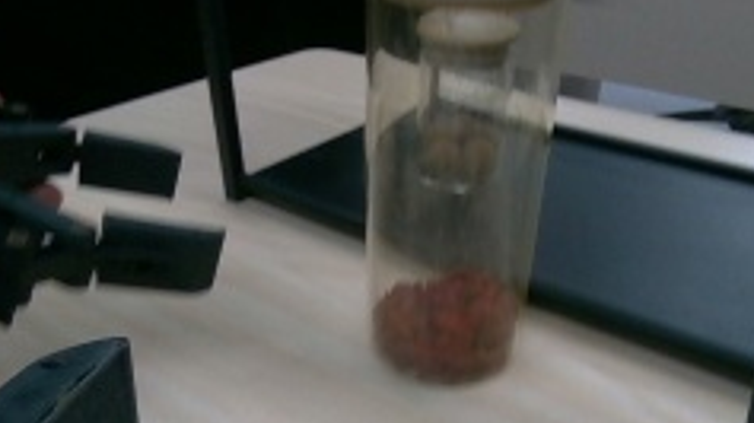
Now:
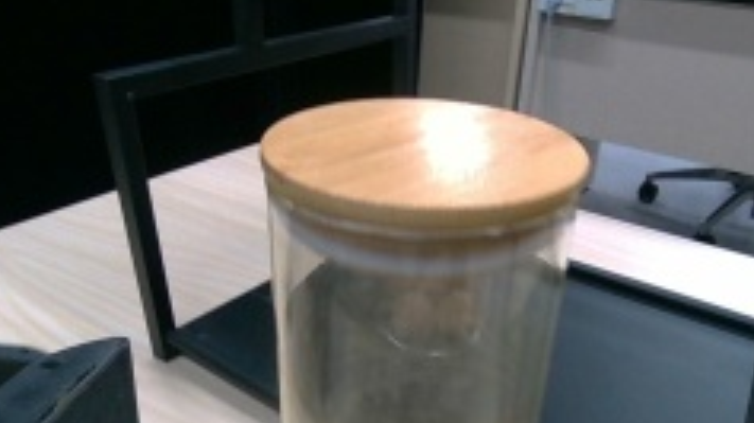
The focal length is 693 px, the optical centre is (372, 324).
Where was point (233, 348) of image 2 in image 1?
[294, 190]
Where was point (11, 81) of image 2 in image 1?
[43, 17]
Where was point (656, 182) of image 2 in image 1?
hidden
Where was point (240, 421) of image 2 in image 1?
[304, 238]
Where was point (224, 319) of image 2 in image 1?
[285, 171]
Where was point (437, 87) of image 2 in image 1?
hidden
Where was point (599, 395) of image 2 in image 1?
[598, 214]
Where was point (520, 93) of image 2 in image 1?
hidden
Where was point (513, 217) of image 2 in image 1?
out of view
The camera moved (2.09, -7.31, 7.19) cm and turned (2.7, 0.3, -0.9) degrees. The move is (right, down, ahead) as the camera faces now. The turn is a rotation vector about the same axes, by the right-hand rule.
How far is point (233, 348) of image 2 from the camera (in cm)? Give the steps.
Same point in image 1: (294, 190)
Lens distortion: small
Without the rotation = (294, 190) rotated by (-2.7, -0.3, 0.9) degrees = (293, 222)
Shift in y = 222 - 348 = -126 px
Pixels from centre = 222 - 324 = -102 px
Depth = (focal length · move down - pixels from centre · move ahead) / shift = (693 · (-7.31) - (-102) · 7.19) / (-126) = (-5065.83 - (-733.38)) / (-126) = -4332.45 / (-126) = 34.4 cm
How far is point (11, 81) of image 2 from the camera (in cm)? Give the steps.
Same point in image 1: (43, 17)
Lens distortion: small
Without the rotation = (43, 17) rotated by (-2.7, -0.3, 0.9) degrees = (50, 50)
Shift in x = 50 - 11 = 39 px
Pixels from centre = 50 - 372 = -322 px
Depth = (focal length · move right - pixels from centre · move ahead) / shift = (693 · 2.09 - (-322) · 7.19) / 39 = (1448.37 - (-2315.18)) / 39 = 3763.55 / 39 = 96.5 cm
